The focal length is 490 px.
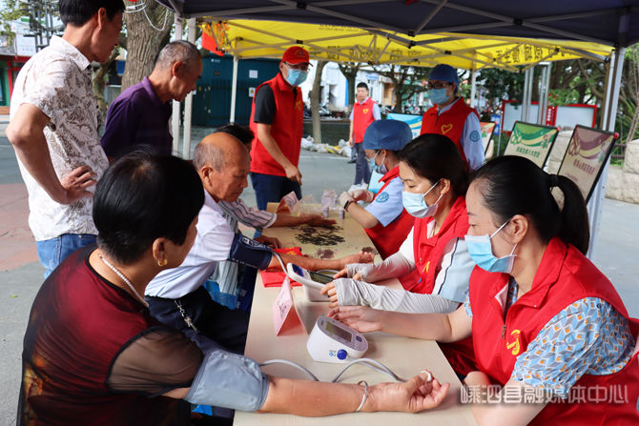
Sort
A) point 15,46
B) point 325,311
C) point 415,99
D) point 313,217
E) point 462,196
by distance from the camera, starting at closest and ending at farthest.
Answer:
point 325,311 → point 462,196 → point 313,217 → point 15,46 → point 415,99

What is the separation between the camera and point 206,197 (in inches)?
82.3

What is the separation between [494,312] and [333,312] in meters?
0.55

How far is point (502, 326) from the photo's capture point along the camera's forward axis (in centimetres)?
147

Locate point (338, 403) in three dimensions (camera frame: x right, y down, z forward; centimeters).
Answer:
(5, 47, 122)

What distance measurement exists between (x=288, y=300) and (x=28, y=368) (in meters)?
0.75

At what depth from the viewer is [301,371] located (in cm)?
139

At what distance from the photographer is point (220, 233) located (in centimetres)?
203

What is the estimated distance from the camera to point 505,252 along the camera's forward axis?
1429 mm

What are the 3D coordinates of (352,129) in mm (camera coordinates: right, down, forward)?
(639, -1631, 9594)

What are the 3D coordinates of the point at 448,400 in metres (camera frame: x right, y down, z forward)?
(0.34, 0.50, 1.30)

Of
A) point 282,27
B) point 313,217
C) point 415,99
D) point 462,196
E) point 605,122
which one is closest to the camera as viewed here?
point 462,196

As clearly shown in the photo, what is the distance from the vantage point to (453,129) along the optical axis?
436 cm

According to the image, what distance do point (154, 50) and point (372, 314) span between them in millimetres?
5623

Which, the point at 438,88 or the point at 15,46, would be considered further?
the point at 15,46

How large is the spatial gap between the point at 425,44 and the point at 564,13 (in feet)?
10.5

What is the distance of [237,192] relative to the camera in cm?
226

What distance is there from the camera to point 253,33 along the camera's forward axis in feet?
22.8

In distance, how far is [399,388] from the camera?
1.25 m

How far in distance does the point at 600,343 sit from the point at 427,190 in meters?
1.12

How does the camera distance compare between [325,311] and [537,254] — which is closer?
[537,254]

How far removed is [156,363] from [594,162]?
10.9ft
